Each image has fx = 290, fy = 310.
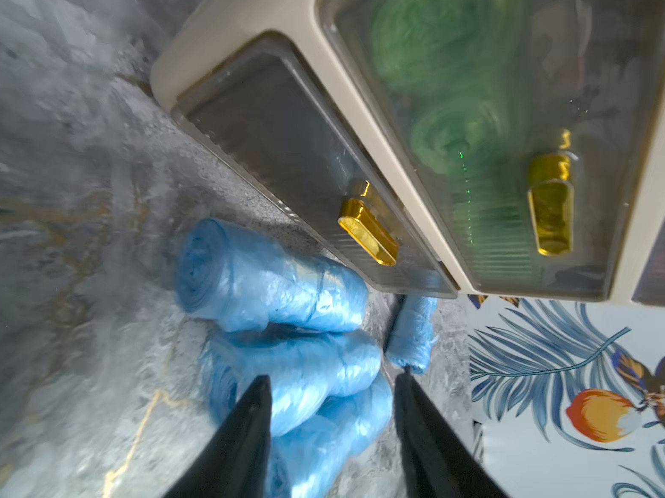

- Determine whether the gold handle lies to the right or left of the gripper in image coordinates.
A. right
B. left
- A.
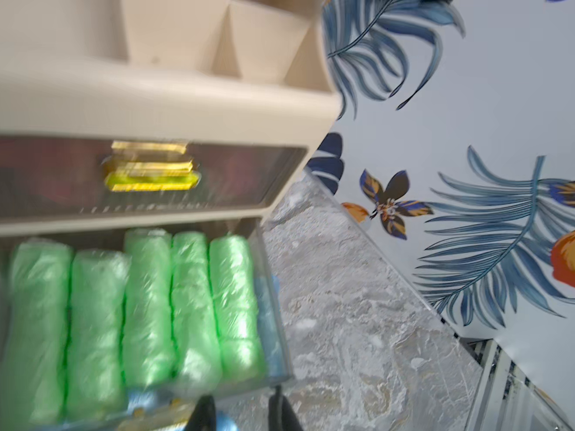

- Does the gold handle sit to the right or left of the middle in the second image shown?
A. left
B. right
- A.
